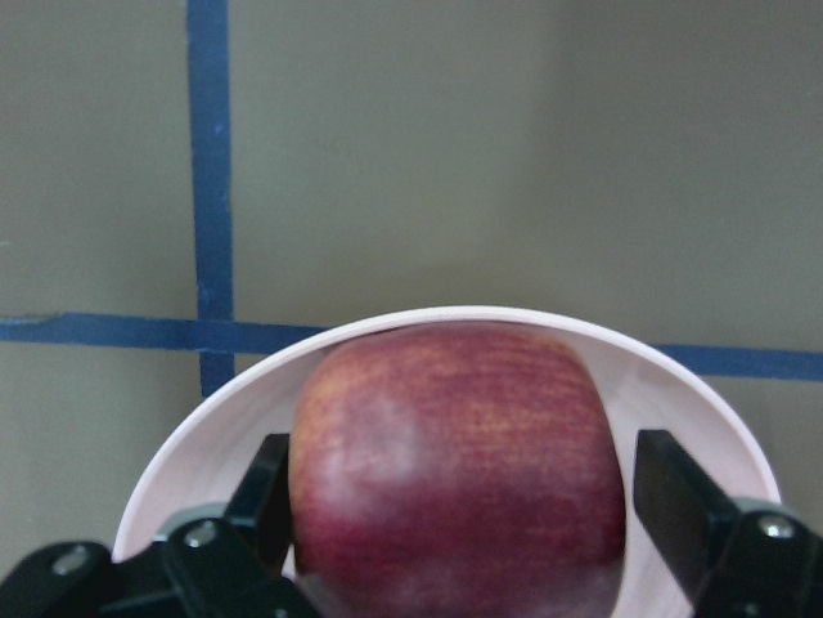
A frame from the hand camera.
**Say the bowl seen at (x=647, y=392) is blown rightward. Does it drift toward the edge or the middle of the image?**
the edge

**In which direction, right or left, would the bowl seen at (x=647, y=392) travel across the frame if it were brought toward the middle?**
left

